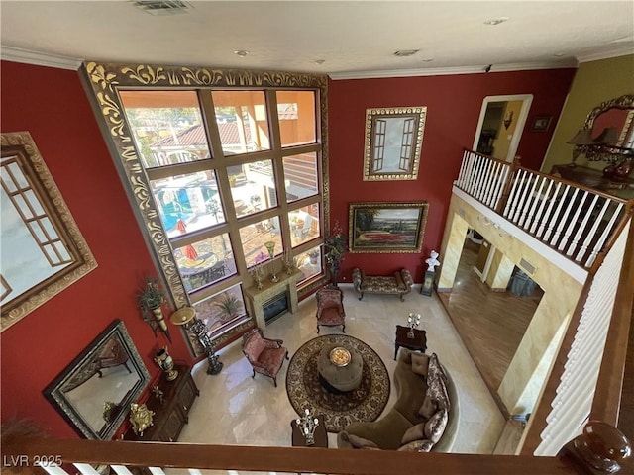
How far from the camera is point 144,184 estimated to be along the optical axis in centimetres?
337

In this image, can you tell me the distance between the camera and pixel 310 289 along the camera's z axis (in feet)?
21.3

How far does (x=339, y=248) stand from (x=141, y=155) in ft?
13.1

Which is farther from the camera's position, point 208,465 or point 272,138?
point 272,138

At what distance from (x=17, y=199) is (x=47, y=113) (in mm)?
866

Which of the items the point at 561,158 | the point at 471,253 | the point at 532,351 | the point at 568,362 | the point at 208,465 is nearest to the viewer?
the point at 208,465

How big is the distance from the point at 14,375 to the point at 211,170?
3.02 meters

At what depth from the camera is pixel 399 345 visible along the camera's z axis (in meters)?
4.91

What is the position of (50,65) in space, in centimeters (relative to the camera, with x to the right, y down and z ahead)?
(-241, -155, 235)

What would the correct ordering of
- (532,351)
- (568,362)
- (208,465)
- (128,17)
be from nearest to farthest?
(208,465)
(128,17)
(568,362)
(532,351)

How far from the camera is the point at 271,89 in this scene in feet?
13.9

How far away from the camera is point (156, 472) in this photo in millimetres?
1048

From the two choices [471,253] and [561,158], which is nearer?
[561,158]

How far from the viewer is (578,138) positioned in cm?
357

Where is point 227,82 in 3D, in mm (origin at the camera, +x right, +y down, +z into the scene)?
(-1291, -2232, 3740)

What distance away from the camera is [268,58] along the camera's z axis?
310 cm

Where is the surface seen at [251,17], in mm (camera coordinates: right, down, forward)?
(-414, -1387, 1635)

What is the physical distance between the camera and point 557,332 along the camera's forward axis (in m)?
3.31

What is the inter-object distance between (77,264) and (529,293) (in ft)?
28.7

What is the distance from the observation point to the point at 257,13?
5.16 ft

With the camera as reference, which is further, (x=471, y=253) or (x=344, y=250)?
(x=471, y=253)

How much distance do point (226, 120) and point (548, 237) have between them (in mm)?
4799

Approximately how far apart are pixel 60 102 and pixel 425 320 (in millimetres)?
6745
